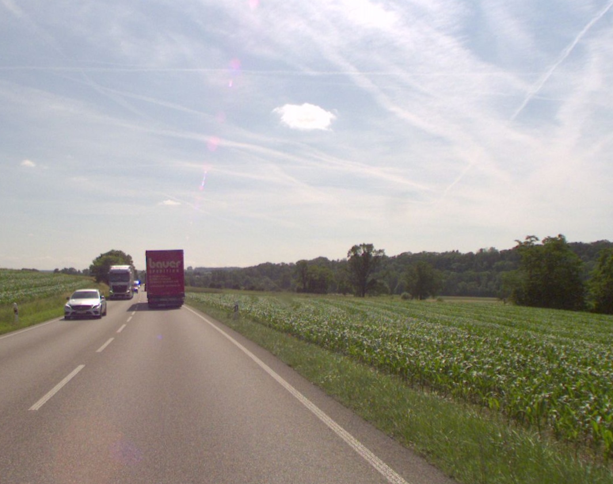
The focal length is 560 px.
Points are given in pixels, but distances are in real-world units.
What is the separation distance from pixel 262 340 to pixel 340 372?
5394 millimetres

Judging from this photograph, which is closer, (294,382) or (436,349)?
(294,382)

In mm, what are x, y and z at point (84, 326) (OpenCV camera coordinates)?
(-9027, 3308, 21030)

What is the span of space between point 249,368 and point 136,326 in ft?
38.2

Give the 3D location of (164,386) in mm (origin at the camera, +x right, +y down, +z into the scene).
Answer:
(-2186, 2160, 8094)

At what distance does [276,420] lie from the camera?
623 cm

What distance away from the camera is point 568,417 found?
823cm

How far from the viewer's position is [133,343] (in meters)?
14.3

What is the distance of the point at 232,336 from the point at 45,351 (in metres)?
5.62

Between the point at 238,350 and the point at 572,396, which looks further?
the point at 238,350

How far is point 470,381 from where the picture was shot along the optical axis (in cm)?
1212

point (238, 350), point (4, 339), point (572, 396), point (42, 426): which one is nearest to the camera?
point (42, 426)

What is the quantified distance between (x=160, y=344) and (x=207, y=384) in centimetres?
616

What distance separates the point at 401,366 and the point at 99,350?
704cm

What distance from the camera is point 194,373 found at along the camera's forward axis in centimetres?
933

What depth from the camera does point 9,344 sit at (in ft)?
45.3

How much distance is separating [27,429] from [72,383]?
2819mm

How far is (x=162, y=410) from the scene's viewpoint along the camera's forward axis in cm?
647

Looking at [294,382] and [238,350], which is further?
[238,350]

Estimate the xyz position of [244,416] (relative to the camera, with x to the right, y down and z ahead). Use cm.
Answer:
(-75, 199, 634)

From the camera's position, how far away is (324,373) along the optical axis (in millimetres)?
9028

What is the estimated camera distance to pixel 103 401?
6784 mm

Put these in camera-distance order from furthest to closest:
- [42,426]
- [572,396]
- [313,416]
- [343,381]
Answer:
[572,396]
[343,381]
[313,416]
[42,426]
